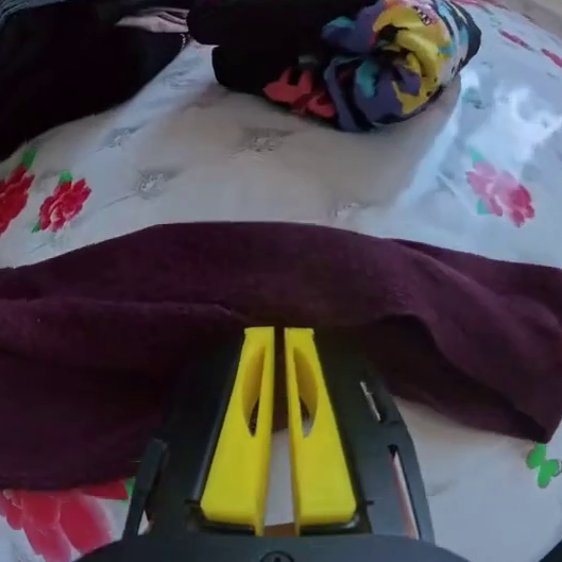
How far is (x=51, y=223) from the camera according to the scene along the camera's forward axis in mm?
302

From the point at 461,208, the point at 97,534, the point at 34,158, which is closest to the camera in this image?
the point at 97,534

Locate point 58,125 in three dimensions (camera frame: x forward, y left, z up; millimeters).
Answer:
(396, 368, 285)

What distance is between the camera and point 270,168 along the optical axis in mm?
296

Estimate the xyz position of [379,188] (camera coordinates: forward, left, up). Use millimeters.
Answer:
(279, -95, 91)

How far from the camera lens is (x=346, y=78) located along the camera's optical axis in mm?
262

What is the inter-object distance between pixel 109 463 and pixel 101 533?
0.072 meters

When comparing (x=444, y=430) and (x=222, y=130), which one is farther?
(x=222, y=130)

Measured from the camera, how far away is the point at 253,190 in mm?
286

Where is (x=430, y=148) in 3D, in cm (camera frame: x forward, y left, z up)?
(30.1, -16.7, 15.3)

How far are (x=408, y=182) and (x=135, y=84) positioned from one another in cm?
41.2

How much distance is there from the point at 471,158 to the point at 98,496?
1.641ft

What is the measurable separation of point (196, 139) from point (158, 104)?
122mm

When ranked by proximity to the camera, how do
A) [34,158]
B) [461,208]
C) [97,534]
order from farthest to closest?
[34,158]
[461,208]
[97,534]

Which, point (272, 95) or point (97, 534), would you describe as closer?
point (97, 534)

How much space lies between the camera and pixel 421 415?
0.193m

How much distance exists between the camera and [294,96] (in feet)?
0.998

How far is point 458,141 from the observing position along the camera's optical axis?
30.6 centimetres

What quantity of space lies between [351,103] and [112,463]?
15.36 inches

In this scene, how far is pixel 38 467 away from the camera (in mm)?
172

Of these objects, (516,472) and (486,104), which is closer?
(516,472)

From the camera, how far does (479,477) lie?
171 millimetres

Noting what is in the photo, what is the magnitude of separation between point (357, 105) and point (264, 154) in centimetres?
10.8
